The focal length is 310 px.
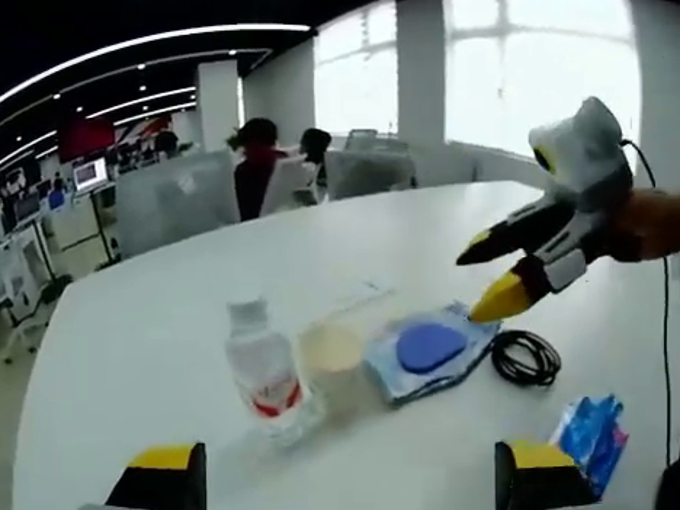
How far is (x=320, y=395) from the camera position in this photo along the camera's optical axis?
31.2 cm

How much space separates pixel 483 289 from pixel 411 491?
41.0 centimetres

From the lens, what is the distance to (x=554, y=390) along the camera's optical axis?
30.4 cm

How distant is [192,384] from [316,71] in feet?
17.230

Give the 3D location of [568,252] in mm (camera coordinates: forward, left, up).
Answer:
(168, -154, 8)

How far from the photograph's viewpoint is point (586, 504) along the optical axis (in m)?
0.038

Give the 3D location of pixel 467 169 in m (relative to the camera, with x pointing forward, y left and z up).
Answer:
(2.817, -1.239, 0.891)

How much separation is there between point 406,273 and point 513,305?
42.6 cm

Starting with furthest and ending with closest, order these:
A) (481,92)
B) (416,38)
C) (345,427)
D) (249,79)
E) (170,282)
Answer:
(249,79), (416,38), (481,92), (170,282), (345,427)

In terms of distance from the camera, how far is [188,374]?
387 mm

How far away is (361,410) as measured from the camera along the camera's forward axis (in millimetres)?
322

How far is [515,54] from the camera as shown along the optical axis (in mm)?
1995

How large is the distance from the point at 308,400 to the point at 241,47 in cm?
617.1

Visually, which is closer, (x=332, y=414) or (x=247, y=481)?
(x=247, y=481)

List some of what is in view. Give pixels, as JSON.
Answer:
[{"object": "black cable", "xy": [526, 356]}]

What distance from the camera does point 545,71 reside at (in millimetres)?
1818

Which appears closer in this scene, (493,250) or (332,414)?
(493,250)

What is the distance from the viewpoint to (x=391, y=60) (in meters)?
3.226
